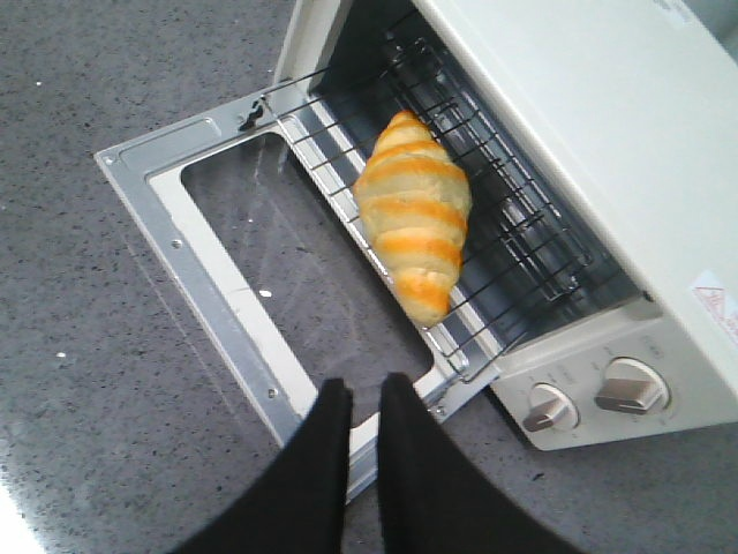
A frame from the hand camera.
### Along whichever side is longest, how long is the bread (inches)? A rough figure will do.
approx. 5 in

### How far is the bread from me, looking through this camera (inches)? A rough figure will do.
approx. 14 in

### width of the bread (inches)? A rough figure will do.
approx. 3 in

